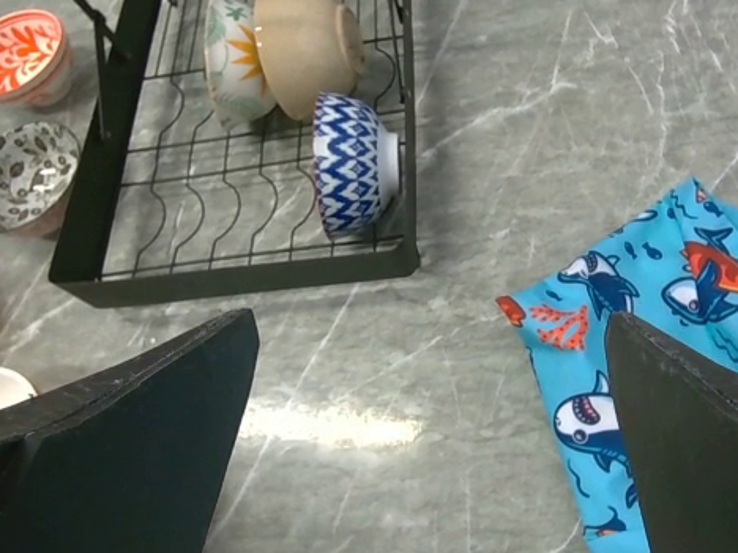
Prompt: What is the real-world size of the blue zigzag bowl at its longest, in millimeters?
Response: 101

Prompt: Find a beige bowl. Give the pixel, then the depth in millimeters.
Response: 308,46, 498 millimetres

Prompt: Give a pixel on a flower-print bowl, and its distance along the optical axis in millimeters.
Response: 231,60, 505 millimetres

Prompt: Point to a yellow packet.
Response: Not visible

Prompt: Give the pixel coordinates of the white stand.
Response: Not found

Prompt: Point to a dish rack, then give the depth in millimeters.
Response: 234,276, 469 millimetres

